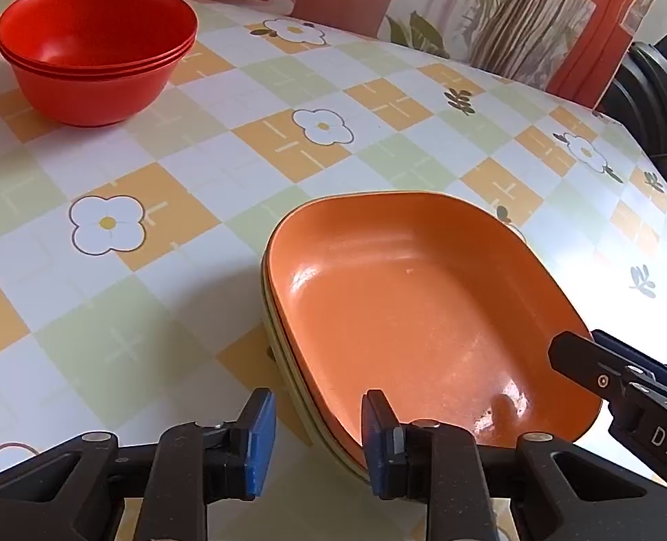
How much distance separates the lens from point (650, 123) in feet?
2.374

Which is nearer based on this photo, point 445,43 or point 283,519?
point 283,519

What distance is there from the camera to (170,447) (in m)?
0.088

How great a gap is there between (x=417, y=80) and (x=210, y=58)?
18.5 cm

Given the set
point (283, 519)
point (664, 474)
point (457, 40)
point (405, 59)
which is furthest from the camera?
point (457, 40)

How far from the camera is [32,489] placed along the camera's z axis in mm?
71

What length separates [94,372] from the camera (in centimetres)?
19.1

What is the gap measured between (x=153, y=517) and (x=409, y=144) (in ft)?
1.094

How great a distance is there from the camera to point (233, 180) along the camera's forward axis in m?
0.282

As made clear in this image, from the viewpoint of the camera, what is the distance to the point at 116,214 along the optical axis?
242mm

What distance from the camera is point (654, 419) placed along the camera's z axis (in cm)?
13.8

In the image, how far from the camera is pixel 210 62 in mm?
349

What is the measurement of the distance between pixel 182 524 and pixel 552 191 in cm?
40.2

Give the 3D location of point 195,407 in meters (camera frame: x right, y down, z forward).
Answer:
(-0.056, 0.056, 0.198)

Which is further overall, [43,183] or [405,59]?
[405,59]

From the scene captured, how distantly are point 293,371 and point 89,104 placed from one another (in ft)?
0.588

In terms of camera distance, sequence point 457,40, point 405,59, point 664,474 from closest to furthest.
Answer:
point 664,474 < point 405,59 < point 457,40

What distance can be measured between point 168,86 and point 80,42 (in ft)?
0.227

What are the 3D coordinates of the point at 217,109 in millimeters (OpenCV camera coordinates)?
(-74, -105, 317)

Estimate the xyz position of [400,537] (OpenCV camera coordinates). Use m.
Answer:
(0.029, 0.112, 0.193)

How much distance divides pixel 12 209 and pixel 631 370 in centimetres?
28.9

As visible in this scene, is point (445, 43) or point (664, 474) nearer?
point (664, 474)

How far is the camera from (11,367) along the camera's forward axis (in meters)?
0.178
